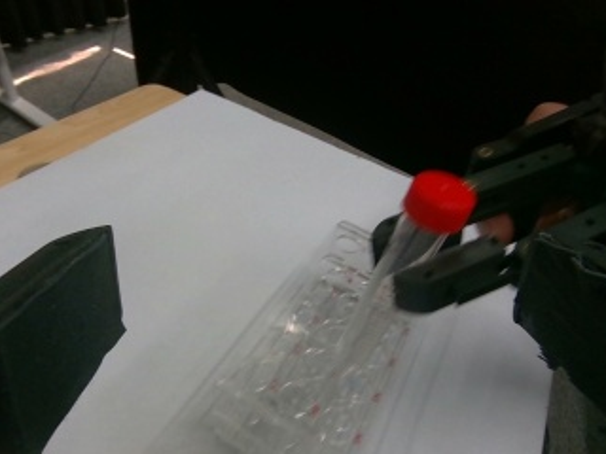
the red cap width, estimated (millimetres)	20
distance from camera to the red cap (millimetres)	131
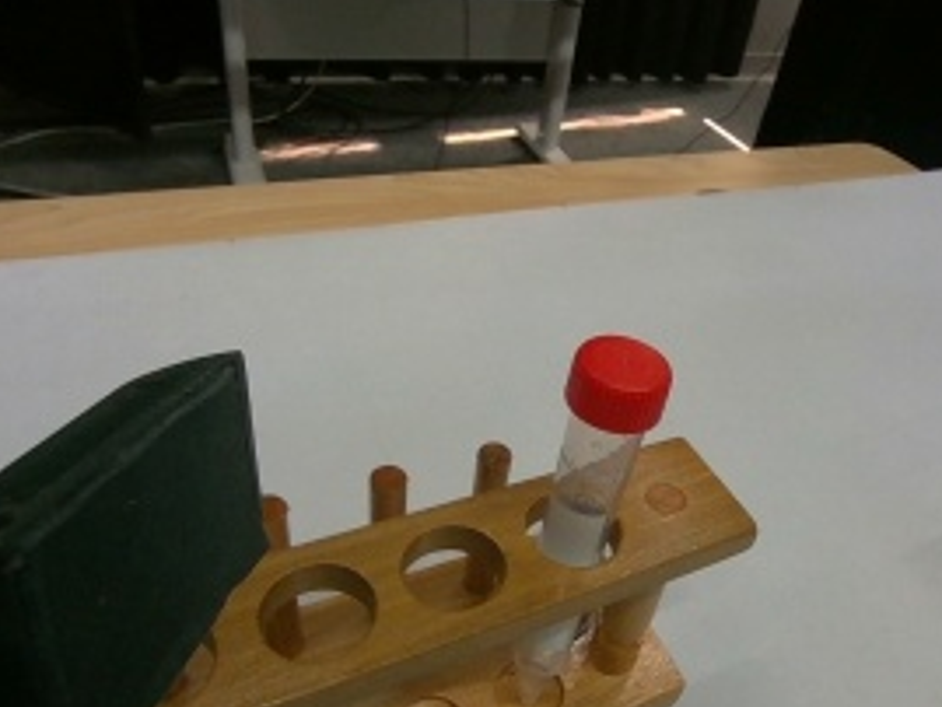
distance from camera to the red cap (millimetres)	155
